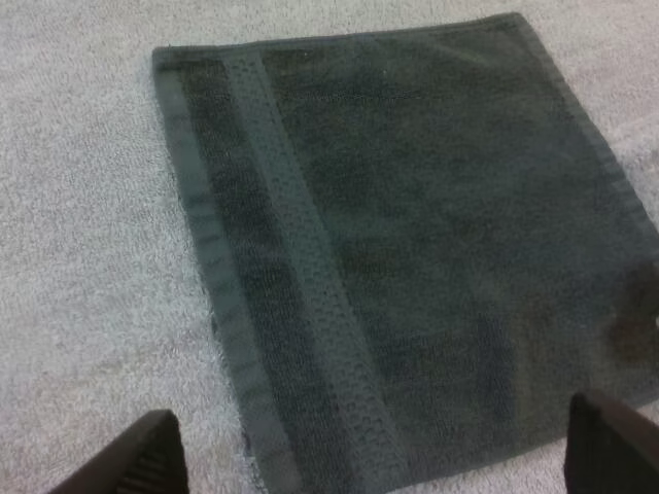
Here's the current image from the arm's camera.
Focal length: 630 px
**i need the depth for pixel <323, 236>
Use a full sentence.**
In camera coordinates, pixel <323, 236> has a depth of 32.3 centimeters.

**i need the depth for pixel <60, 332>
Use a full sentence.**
In camera coordinates, pixel <60, 332> has a depth of 28.0 centimeters.

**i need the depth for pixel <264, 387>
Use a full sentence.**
In camera coordinates, pixel <264, 387> has a depth of 28.8 centimeters.

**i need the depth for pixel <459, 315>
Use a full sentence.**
In camera coordinates, pixel <459, 315> has a depth of 32.0 centimeters.

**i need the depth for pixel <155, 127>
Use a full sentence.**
In camera coordinates, pixel <155, 127> has a depth of 32.7 centimeters.

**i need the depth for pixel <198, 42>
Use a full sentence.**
In camera coordinates, pixel <198, 42> has a depth of 35.2 centimeters.

